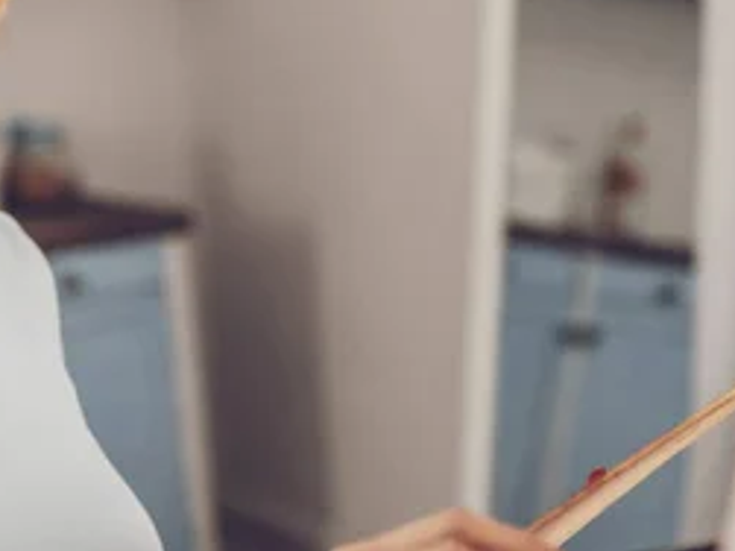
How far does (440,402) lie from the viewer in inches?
129

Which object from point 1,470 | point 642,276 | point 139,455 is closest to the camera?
point 1,470

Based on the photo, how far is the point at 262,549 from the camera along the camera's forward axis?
3624 mm

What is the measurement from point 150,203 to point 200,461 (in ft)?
1.49

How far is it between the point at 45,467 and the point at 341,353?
268cm

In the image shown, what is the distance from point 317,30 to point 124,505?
2.60m

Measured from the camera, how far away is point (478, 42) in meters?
3.03

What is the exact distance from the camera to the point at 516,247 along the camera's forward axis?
9.53ft

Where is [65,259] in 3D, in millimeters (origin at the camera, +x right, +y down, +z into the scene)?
(-455, -24, 3076)

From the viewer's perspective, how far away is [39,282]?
907 millimetres

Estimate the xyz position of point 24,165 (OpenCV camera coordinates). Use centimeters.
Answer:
(-55, -18, 327)

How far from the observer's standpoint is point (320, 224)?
3.49m

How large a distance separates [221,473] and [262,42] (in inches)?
32.3

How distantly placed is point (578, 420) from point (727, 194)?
56 cm

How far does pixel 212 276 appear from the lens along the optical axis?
3773 mm

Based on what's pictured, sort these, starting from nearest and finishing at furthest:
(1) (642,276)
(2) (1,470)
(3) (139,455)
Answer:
(2) (1,470) → (1) (642,276) → (3) (139,455)

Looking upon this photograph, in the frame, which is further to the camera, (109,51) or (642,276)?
(109,51)

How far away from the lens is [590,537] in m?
2.76

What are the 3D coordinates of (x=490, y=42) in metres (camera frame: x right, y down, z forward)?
(0.17, -0.33, 2.90)

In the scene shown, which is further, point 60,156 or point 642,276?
point 60,156

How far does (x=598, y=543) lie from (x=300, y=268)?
3.34ft

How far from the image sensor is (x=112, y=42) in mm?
3649

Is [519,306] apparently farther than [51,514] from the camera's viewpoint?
Yes
